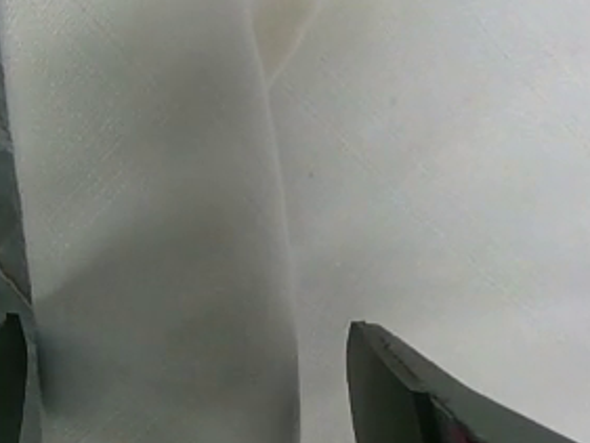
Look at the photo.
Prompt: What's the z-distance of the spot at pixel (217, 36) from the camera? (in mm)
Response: ~145mm.

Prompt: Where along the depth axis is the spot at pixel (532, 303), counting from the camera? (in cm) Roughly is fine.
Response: ~20cm.

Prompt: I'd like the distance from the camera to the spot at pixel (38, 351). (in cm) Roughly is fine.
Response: ~15cm.

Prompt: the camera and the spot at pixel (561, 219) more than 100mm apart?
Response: Yes.

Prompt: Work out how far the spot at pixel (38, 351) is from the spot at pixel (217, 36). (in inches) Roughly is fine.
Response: ~3in.

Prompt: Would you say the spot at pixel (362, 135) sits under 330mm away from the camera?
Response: Yes.

